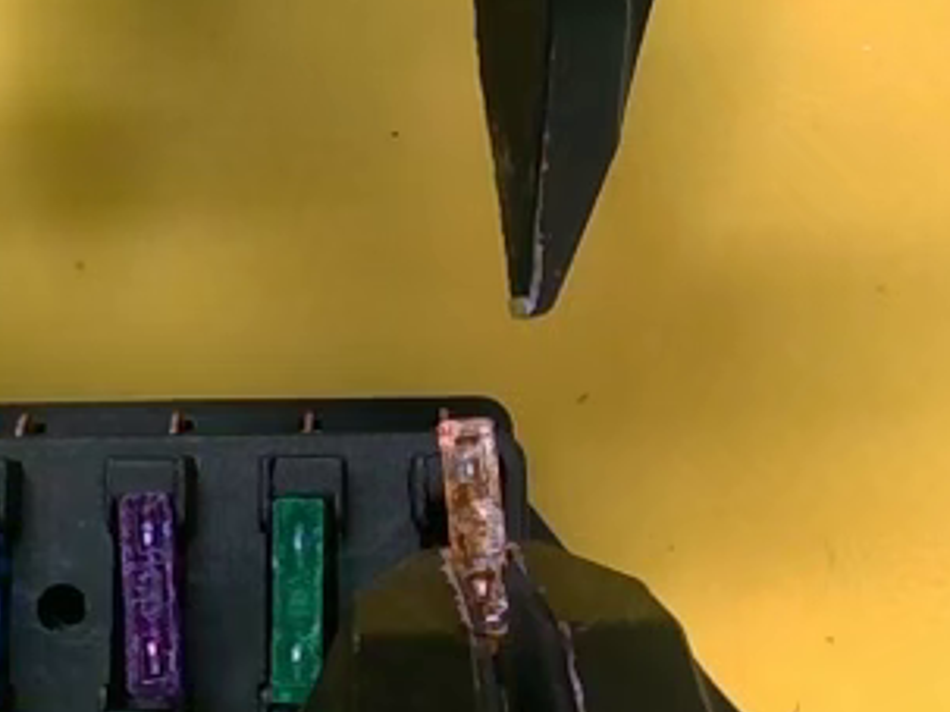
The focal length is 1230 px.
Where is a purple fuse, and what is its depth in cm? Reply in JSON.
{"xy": [145, 522], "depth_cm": 12.2}
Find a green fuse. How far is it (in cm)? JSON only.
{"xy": [299, 522], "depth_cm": 12.2}
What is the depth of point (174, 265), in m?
0.152
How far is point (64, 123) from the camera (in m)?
0.155
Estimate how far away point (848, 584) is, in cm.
14.3
